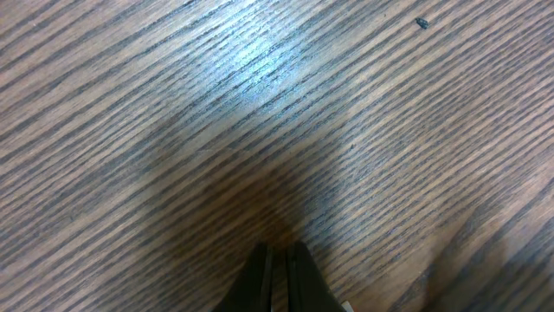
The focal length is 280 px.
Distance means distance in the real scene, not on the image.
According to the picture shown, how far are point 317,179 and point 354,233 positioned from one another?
2.4 cm

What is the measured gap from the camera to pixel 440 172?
3.96 inches

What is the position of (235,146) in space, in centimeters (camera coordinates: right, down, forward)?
(-1.4, -0.3, 9.4)

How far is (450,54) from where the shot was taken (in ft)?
0.321

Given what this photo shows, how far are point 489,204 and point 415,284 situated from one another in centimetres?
4.0

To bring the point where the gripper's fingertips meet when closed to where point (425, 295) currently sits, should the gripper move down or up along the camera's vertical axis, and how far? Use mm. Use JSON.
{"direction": "down", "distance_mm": 18}

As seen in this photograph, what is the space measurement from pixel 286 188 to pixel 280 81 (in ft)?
0.119

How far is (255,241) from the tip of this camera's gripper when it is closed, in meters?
0.008

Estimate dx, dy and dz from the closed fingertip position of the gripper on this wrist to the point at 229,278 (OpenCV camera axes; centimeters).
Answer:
(-1.6, 0.9, 0.2)

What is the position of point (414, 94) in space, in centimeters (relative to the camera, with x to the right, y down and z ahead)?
(4.8, -2.2, 9.8)

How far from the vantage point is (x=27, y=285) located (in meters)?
0.092

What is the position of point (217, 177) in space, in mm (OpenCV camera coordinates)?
(-20, 7, 95)

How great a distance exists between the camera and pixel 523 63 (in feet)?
0.328

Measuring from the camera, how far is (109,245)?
9.4 cm

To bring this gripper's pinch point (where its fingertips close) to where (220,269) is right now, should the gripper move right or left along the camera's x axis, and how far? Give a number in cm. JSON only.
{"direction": "left", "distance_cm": 1.9}

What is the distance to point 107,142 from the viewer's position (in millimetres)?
91

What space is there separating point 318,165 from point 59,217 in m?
0.088

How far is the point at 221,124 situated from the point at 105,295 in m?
0.070

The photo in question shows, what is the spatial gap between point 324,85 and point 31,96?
94 mm

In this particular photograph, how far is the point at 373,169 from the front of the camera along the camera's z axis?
0.099m

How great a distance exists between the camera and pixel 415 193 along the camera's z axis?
0.100 m

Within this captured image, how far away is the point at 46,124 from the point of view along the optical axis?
8.9 centimetres
